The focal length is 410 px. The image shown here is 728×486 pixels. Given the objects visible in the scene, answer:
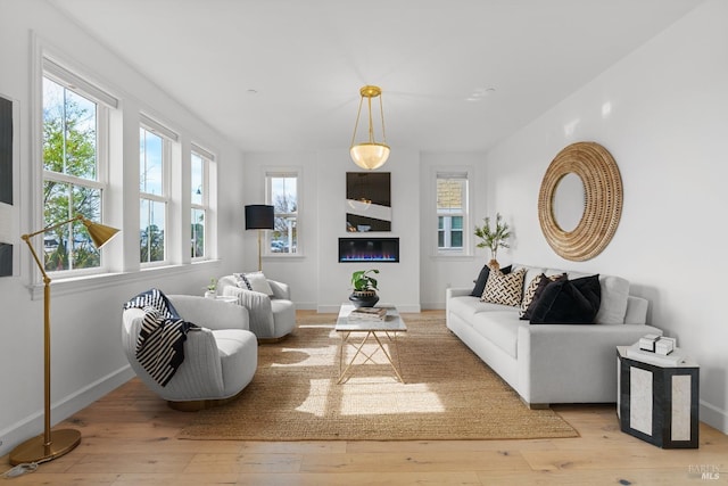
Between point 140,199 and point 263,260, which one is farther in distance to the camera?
point 263,260

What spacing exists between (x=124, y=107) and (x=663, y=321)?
4.54m

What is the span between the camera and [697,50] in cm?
265

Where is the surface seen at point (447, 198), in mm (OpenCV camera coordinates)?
(1427, -757, 6965)

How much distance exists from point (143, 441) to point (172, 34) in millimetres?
2725

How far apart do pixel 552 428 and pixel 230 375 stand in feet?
6.89

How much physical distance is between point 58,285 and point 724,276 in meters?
4.14

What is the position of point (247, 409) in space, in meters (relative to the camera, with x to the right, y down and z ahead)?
(-0.80, 1.14, 2.80)

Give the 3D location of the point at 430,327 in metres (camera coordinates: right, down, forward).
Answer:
(0.89, 1.12, 5.44)

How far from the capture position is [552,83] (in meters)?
3.88

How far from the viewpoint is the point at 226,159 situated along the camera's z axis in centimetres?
605

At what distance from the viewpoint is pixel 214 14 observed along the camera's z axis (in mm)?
2688

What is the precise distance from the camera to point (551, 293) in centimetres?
304

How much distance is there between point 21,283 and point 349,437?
83.6 inches

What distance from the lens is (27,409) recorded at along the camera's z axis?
240 centimetres

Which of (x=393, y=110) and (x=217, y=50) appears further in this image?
(x=393, y=110)

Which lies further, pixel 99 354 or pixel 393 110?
pixel 393 110

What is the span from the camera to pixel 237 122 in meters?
5.14

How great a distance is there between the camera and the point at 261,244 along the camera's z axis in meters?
6.76

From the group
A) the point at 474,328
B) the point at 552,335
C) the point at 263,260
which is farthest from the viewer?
the point at 263,260

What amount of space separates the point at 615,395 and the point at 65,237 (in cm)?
403

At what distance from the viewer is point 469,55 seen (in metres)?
3.30

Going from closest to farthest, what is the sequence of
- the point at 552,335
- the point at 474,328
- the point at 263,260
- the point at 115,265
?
the point at 552,335
the point at 115,265
the point at 474,328
the point at 263,260
